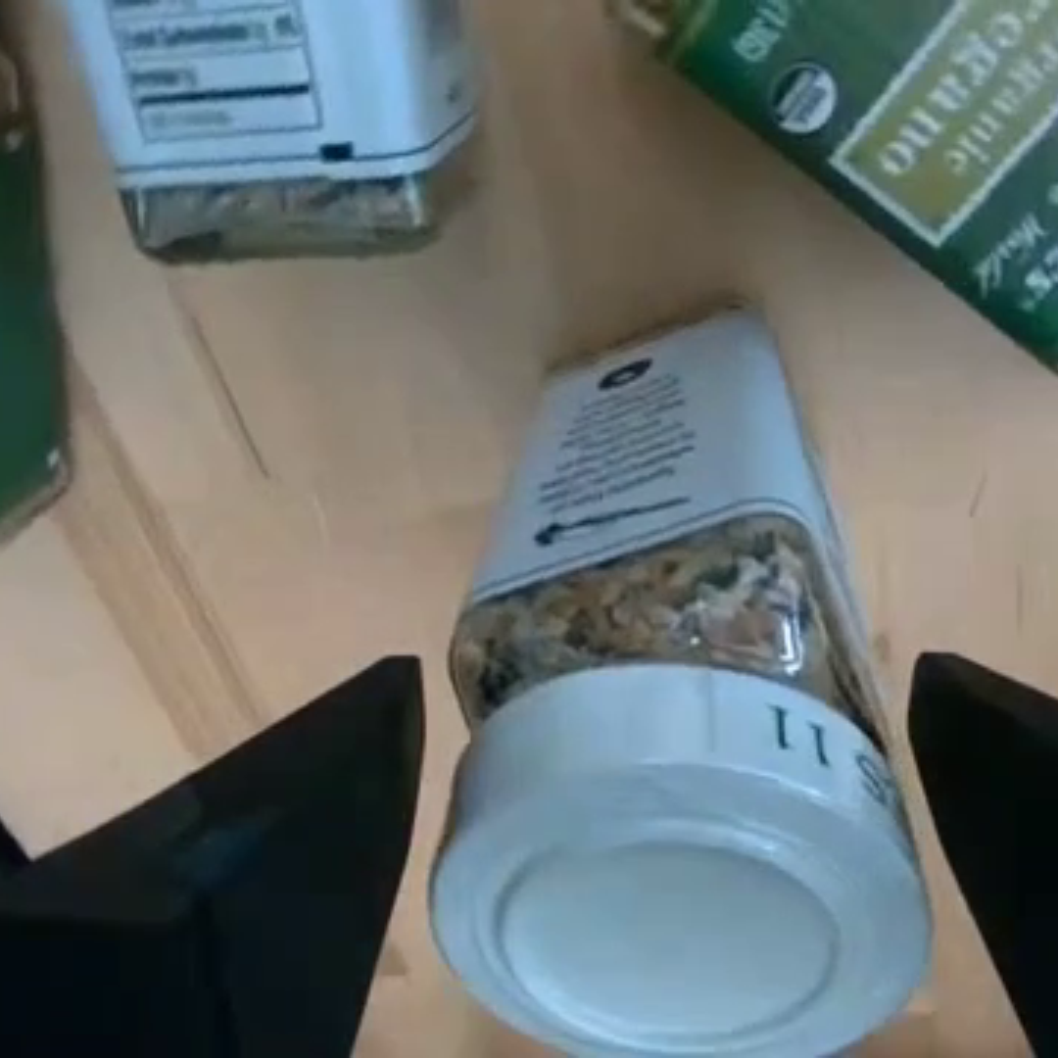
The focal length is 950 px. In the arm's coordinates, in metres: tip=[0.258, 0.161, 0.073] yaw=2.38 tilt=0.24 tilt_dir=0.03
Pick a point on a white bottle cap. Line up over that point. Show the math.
White bottle cap: at (686, 912)
Spot straight below the gripper: (674, 691)
Error right in the picture ≈ 0.004 m
Error up in the picture ≈ 0.001 m
Picture right, in the arm's axes = (cos(yaw), sin(yaw)) = (cos(2.38), sin(2.38)) = (-0.724, 0.690)
Picture up, in the arm's axes = (-sin(yaw), cos(yaw)) = (-0.690, -0.724)
Move = error right × picture right + error up × picture up = 0.004 × (-0.724, 0.690) + 0.001 × (-0.690, -0.724) = (-0.004, 0.002) m
Target = tip + move = (0.258, 0.161) + (-0.004, 0.002) = (0.254, 0.163) m
Distance to move = √((-0.004)² + 0.002²) = 0.004 m
Lined up already (within 0.02 m)? 0.004 < 0.02, so yes
